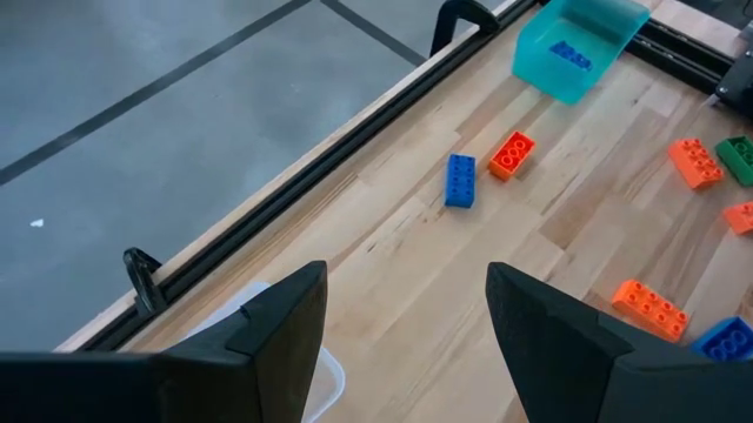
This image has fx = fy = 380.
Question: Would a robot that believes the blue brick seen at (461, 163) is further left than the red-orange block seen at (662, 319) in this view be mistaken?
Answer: No.

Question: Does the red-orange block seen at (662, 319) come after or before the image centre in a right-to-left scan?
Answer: Before.

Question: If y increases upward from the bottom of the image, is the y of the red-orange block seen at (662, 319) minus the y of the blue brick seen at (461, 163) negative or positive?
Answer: Negative.

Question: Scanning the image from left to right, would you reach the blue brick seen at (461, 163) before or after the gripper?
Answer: After.

